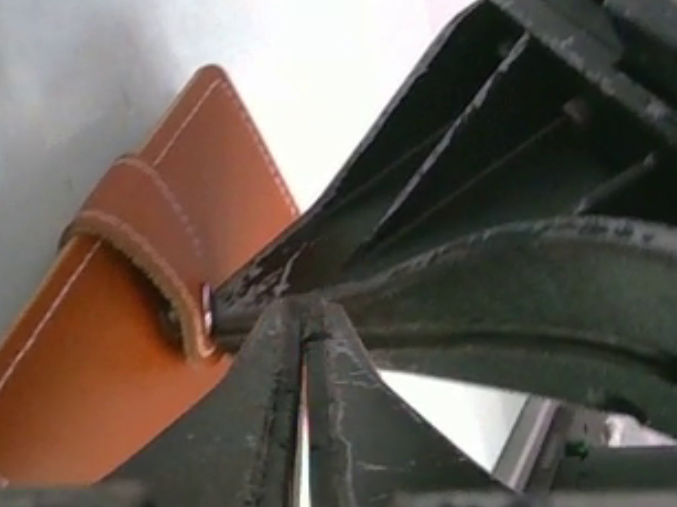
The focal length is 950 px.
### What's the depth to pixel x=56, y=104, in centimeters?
~17.5cm.

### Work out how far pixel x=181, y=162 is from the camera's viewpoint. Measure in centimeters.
~18.3cm.

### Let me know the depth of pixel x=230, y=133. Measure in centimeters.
~19.8cm.

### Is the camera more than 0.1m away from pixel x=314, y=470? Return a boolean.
False

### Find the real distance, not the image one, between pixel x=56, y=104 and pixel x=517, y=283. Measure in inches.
~3.7in.

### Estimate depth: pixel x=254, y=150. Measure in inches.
~8.0in.

